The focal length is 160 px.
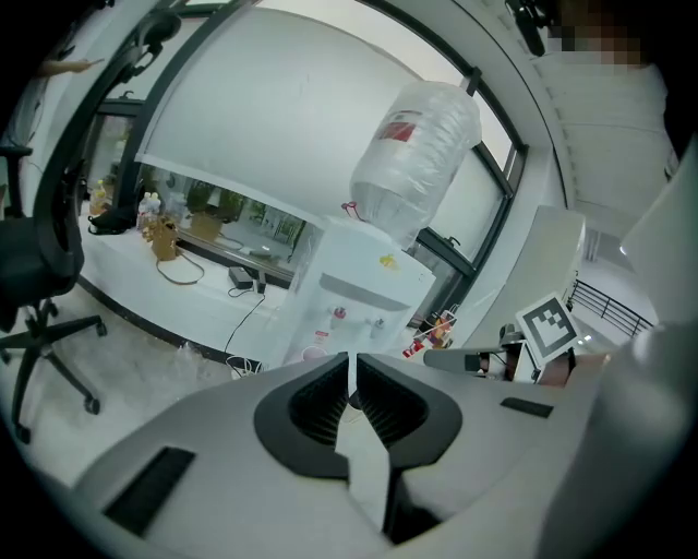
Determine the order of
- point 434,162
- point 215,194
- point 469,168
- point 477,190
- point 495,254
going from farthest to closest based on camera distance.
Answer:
point 495,254 → point 477,190 → point 469,168 → point 215,194 → point 434,162

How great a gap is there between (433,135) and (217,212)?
106.4 centimetres

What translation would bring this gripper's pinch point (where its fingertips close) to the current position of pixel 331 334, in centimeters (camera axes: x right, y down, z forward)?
(-5.9, 9.6, 30.6)

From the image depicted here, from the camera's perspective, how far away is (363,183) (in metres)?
0.364

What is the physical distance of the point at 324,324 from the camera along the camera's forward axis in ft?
1.309

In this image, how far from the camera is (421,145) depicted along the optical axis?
297 millimetres

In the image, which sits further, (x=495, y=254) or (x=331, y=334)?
(x=495, y=254)

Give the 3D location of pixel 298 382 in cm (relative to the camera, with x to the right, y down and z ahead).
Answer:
(-2.5, 5.1, 6.9)

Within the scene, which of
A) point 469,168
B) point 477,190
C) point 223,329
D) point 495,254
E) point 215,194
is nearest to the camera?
point 223,329

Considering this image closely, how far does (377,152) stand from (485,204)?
1362 millimetres

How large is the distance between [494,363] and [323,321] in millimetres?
344

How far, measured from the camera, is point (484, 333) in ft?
3.443

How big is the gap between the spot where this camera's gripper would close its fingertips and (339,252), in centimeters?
21.9

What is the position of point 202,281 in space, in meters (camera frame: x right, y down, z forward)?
(-0.651, 0.016, 0.580)

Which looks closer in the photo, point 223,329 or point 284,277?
point 223,329

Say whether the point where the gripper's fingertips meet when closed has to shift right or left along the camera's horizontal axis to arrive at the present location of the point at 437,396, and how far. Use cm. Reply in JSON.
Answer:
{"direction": "right", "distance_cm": 2.9}

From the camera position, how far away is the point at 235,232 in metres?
0.844

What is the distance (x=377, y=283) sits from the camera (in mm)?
347

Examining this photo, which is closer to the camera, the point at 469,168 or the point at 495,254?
the point at 469,168

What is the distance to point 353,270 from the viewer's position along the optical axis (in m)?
0.322

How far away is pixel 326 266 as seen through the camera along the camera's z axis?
30.9 cm

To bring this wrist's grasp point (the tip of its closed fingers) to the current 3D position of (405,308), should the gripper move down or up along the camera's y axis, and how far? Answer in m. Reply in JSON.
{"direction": "down", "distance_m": 0.027}

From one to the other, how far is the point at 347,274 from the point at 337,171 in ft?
2.427

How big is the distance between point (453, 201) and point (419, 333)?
1006 millimetres

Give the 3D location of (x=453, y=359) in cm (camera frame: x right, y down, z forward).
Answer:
(12.9, 10.4, 17.6)

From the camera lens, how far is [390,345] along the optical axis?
452 mm
